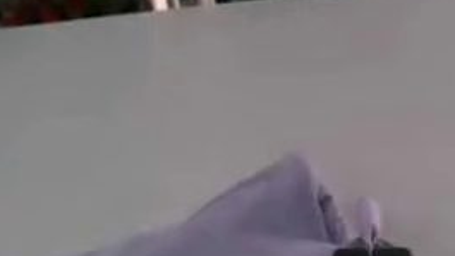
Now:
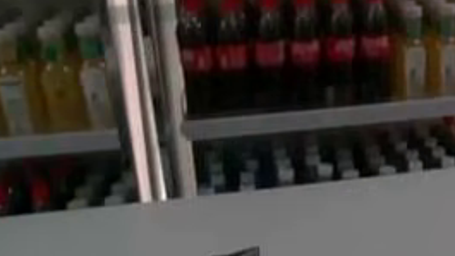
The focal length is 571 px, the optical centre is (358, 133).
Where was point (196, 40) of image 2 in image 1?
out of view
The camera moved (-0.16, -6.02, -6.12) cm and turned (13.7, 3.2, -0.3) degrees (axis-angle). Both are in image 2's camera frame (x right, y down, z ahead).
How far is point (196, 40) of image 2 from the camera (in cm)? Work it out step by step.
Match in image 1: out of view, so can't triangulate
Depth ≈ 107.5 cm
